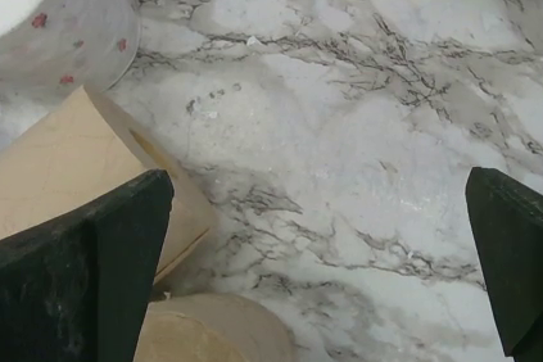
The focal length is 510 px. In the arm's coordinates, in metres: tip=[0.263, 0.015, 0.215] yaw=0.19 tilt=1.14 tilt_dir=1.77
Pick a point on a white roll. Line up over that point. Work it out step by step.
White roll: pixel (28, 13)
Where the gripper would land: (335, 218)
Error right in the picture ≈ -0.155 m
Error up in the picture ≈ 0.099 m
Picture right, in the arm's axes = (cos(yaw), sin(yaw)) = (cos(0.19), sin(0.19)) = (0.982, 0.189)
Picture up, in the arm's axes = (-sin(yaw), cos(yaw)) = (-0.189, 0.982)
Move = error right · picture right + error up · picture up = -0.155 · (0.982, 0.189) + 0.099 · (-0.189, 0.982) = (-0.171, 0.068) m
Goal = tip + move = (0.263, 0.015) + (-0.171, 0.068) = (0.092, 0.083) m
Length of the move = √((-0.171)² + 0.068²) = 0.184 m
Lined up already (within 0.02 m)? 0.184 ≥ 0.02, so no
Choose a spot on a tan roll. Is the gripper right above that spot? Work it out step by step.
Tan roll: pixel (215, 353)
Where the gripper would land: (335, 218)
Error right in the picture ≈ -0.052 m
Error up in the picture ≈ -0.066 m
Picture right, in the arm's axes = (cos(yaw), sin(yaw)) = (cos(0.19), sin(0.19)) = (0.982, 0.189)
Picture up, in the arm's axes = (-sin(yaw), cos(yaw)) = (-0.189, 0.982)
Move = error right · picture right + error up · picture up = -0.052 · (0.982, 0.189) + (-0.066) · (-0.189, 0.982) = (-0.039, -0.075) m
Goal = tip + move = (0.263, 0.015) + (-0.039, -0.075) = (0.224, -0.060) m
Length of the move = √((-0.039)² + (-0.075)²) = 0.085 m
Lined up (within 0.02 m)? 0.085 ≥ 0.02, so no
